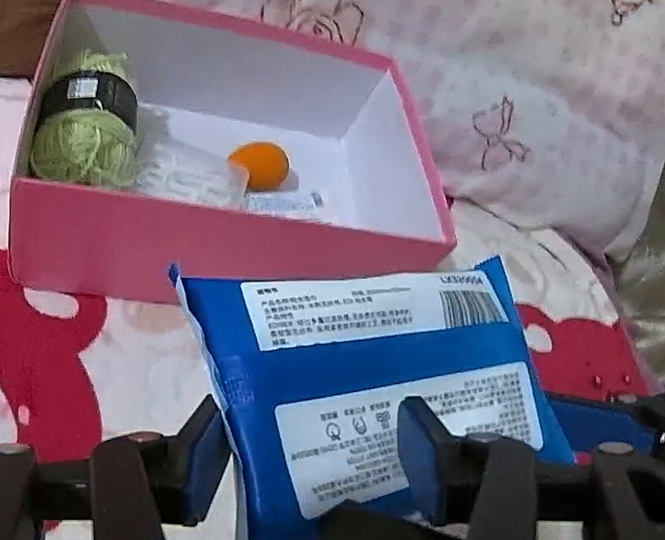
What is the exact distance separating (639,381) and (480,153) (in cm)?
28.6

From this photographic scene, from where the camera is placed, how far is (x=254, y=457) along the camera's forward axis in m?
0.135

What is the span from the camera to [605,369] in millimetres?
548

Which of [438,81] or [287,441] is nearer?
[287,441]

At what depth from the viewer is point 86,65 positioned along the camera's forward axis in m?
0.397

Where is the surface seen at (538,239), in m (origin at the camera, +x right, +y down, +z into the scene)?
(0.224, -0.033, 0.631)

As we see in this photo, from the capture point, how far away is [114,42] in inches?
17.39

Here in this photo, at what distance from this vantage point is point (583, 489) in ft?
0.295

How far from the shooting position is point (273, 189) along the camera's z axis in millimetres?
492

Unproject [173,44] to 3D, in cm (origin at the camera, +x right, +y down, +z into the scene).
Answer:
(-12.8, -18.4, 45.6)

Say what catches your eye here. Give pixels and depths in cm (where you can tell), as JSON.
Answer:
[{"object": "clear bag", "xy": [184, 170]}, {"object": "orange ball", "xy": [260, 165], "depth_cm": 47.6}, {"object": "open pink box", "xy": [223, 246], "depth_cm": 36.1}, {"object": "green yarn ball", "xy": [86, 135], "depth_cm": 36.6}]

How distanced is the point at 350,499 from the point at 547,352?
43.6 centimetres

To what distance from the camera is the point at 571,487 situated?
0.296ft

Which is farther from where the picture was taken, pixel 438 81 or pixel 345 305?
pixel 438 81

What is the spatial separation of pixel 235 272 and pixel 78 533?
190 millimetres

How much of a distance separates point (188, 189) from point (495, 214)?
0.337 m

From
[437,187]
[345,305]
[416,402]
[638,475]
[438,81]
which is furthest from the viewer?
[438,81]

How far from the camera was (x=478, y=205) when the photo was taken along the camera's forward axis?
24.47 inches
